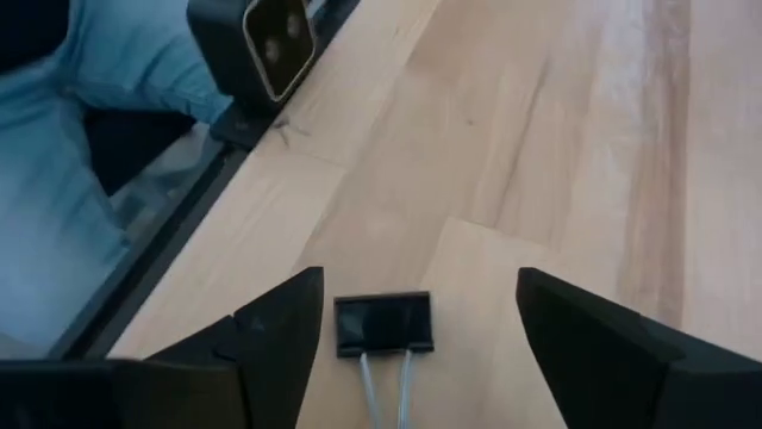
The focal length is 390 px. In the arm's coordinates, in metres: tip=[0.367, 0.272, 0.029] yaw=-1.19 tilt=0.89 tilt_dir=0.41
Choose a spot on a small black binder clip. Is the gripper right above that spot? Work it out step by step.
Small black binder clip: at (381, 327)
Where the gripper would land: (414, 315)
Gap right in the picture ≈ -0.011 m
Gap up in the picture ≈ -0.004 m
Picture right, in the arm's axes = (cos(yaw), sin(yaw)) = (cos(-1.19), sin(-1.19)) = (0.372, -0.928)
Picture up, in the arm's axes = (-sin(yaw), cos(yaw)) = (0.928, 0.372)
Move = gap right · picture right + gap up · picture up = -0.011 · (0.372, -0.928) + (-0.004) · (0.928, 0.372) = (-0.008, 0.009) m
Goal = tip + move = (0.367, 0.272) + (-0.008, 0.009) = (0.359, 0.281) m
Distance to move = √((-0.008)² + 0.009²) = 0.012 m
Lined up (within 0.02 m)? 0.012 < 0.02, so yes
